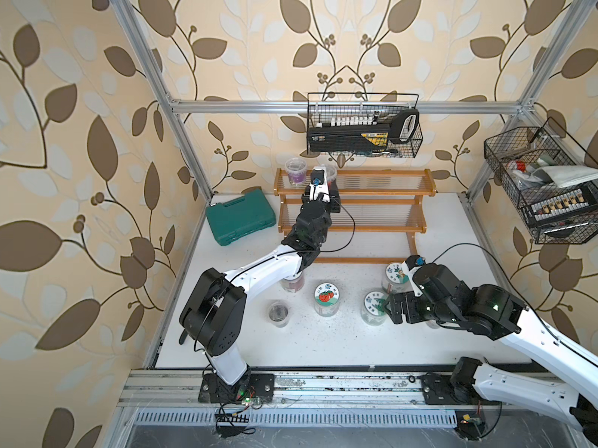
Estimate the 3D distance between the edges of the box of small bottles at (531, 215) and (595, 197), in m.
0.129
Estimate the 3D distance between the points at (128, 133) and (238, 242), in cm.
49.5
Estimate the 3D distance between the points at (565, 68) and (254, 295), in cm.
104.9
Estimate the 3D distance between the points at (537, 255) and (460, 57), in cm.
67.3
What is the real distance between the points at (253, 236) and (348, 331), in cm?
50.7
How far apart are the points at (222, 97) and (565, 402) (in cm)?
116.5
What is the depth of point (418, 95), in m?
0.882
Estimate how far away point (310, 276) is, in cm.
98.2
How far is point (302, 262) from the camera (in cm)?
62.8
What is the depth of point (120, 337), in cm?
74.9
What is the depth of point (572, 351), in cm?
42.4
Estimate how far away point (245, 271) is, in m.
0.504
